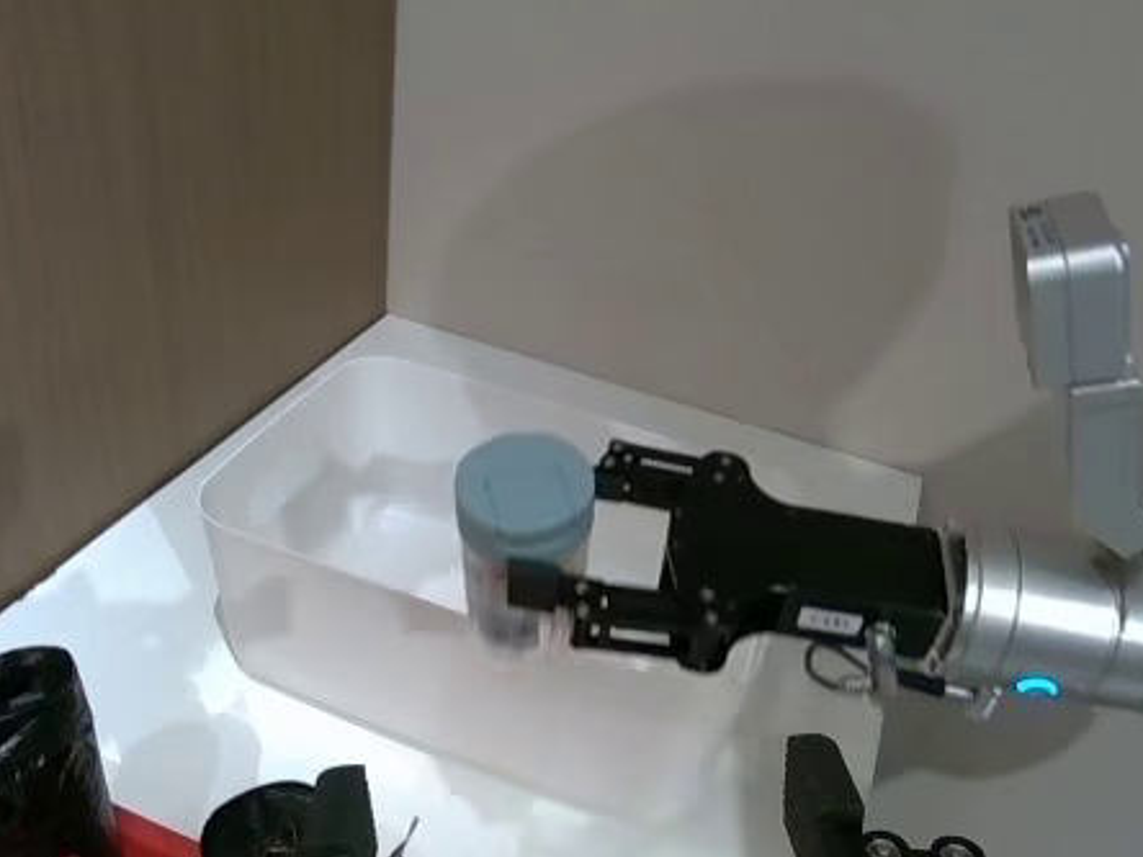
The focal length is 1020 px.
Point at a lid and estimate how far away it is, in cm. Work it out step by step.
Pixel: (523, 490)
Edge pixels: (456, 496), (593, 496)
Size in the image = 593 - 456 = 137 px
True size ≈ 4.8 cm
Depth = focal length · true size / size in the image = 1020 · 4.8 / 137 = 35.7 cm
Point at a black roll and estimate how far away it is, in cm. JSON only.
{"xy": [14, 721], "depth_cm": 33.6}
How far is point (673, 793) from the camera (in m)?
0.49
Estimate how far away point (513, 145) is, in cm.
80.6
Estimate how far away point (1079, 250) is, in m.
0.26
